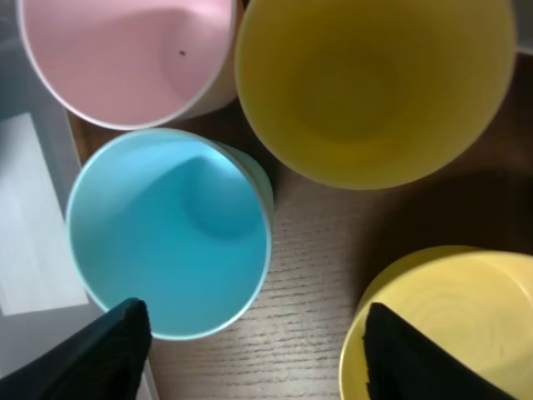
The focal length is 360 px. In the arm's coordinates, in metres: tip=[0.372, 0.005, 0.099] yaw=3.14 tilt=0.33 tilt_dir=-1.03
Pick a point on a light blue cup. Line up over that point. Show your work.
Light blue cup: pixel (170, 203)
Spot straight below the gripper: (267, 287)
Gap right in the picture ≈ -0.062 m
Gap up in the picture ≈ 0.017 m
Picture right, in the arm's axes = (cos(yaw), sin(yaw)) = (cos(3.14), sin(3.14)) = (-1.000, 0.002)
Picture up, in the arm's axes = (-sin(yaw), cos(yaw)) = (-0.002, -1.000)
Move = gap right × picture right + gap up × picture up = -0.062 × (-1.000, 0.002) + 0.017 × (-0.002, -1.000) = (0.062, -0.017) m
Goal = tip + move = (0.372, 0.005) + (0.062, -0.017) = (0.434, -0.012) m
Length of the move = √(0.062² + (-0.017)²) = 0.064 m
Already lined up (within 0.02 m)? 0.064 ≥ 0.02, so no
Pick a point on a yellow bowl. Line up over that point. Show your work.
Yellow bowl: pixel (513, 312)
Spot straight below the gripper: (267, 287)
Gap right in the picture ≈ 0.118 m
Gap up in the picture ≈ -0.038 m
Picture right, in the arm's axes = (cos(yaw), sin(yaw)) = (cos(3.14), sin(3.14)) = (-1.000, 0.002)
Picture up, in the arm's axes = (-sin(yaw), cos(yaw)) = (-0.002, -1.000)
Move = gap right × picture right + gap up × picture up = 0.118 × (-1.000, 0.002) + (-0.038) × (-0.002, -1.000) = (-0.118, 0.038) m
Goal = tip + move = (0.372, 0.005) + (-0.118, 0.038) = (0.254, 0.043) m
Length of the move = √((-0.118)² + 0.038²) = 0.124 m
Already lined up (within 0.02 m)? 0.124 ≥ 0.02, so no
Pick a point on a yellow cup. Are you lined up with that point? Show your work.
Yellow cup: pixel (372, 77)
Spot straight below the gripper: (267, 287)
Gap right in the picture ≈ 0.042 m
Gap up in the picture ≈ 0.082 m
Picture right, in the arm's axes = (cos(yaw), sin(yaw)) = (cos(3.14), sin(3.14)) = (-1.000, 0.002)
Picture up, in the arm's axes = (-sin(yaw), cos(yaw)) = (-0.002, -1.000)
Move = gap right × picture right + gap up × picture up = 0.042 × (-1.000, 0.002) + 0.082 × (-0.002, -1.000) = (-0.042, -0.082) m
Goal = tip + move = (0.372, 0.005) + (-0.042, -0.082) = (0.330, -0.077) m
Length of the move = √((-0.042)² + (-0.082)²) = 0.092 m
Lined up (within 0.02 m)? 0.092 ≥ 0.02, so no
